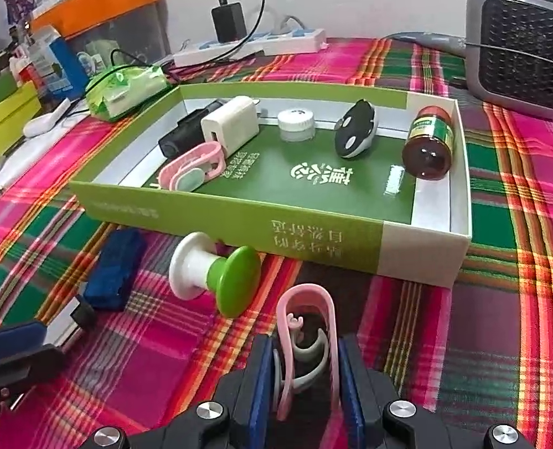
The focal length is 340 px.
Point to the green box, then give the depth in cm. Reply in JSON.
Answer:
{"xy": [248, 226], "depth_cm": 16.5}

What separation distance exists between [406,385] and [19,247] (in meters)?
0.317

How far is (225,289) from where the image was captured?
0.454 feet

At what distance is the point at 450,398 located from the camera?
108 millimetres

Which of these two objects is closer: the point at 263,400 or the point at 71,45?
the point at 263,400

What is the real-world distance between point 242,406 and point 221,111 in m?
0.207

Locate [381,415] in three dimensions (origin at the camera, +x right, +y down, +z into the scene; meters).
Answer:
(0.026, 0.047, 0.072)

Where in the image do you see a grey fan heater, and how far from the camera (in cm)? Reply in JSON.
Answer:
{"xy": [522, 46], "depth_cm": 21.8}

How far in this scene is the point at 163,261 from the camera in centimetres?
19.3

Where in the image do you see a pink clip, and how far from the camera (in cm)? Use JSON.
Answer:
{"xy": [306, 320], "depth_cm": 12.5}

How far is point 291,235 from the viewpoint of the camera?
158mm

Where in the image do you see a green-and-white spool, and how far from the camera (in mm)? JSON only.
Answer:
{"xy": [221, 275], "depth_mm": 137}

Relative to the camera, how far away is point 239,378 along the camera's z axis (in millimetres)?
90

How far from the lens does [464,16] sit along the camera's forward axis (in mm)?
420

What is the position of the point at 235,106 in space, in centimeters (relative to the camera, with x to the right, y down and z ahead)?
(-3.1, -8.7, 23.9)

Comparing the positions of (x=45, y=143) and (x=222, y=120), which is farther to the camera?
(x=45, y=143)

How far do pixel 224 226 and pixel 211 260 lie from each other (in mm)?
26

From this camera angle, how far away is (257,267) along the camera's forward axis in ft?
0.520

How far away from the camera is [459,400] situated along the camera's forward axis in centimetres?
10.6

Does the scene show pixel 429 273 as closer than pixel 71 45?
Yes

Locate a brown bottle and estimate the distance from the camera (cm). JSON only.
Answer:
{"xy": [428, 143], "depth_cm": 18.5}

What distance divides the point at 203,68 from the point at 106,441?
1.753 feet
